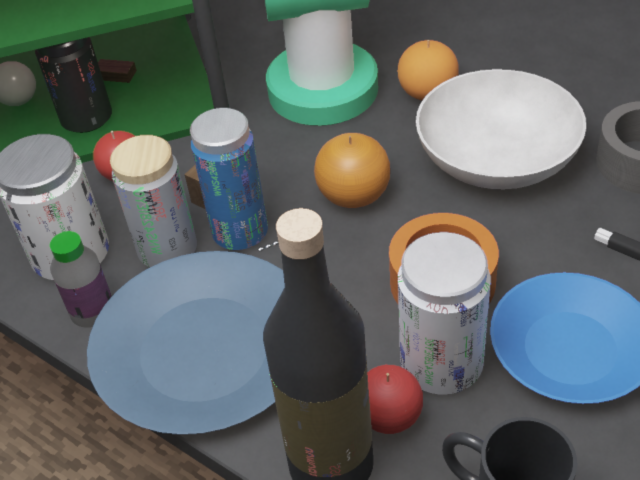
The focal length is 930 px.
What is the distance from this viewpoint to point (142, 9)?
1030 mm

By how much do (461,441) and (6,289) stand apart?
20.90 inches

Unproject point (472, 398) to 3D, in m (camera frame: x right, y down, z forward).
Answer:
(0.141, 0.146, 0.861)

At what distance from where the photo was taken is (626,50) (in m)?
1.20

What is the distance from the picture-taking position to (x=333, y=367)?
26.27 inches

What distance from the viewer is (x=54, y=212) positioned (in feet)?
3.04

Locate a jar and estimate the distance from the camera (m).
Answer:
(229, 178), 0.931 m

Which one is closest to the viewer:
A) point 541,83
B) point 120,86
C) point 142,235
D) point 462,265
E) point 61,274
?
point 462,265

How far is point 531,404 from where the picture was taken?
0.85 metres

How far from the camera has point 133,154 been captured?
3.020 feet

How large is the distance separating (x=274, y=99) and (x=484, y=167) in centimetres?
27.5

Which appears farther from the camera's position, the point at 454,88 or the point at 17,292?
the point at 454,88

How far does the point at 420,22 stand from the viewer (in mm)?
1284

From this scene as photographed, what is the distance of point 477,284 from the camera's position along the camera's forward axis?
76.8 cm

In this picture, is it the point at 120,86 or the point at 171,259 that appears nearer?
the point at 171,259

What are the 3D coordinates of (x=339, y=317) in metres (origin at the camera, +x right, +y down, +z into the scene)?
(0.014, 0.055, 0.661)

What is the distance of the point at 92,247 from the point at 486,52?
1.893 feet

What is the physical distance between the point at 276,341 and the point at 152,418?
235 mm
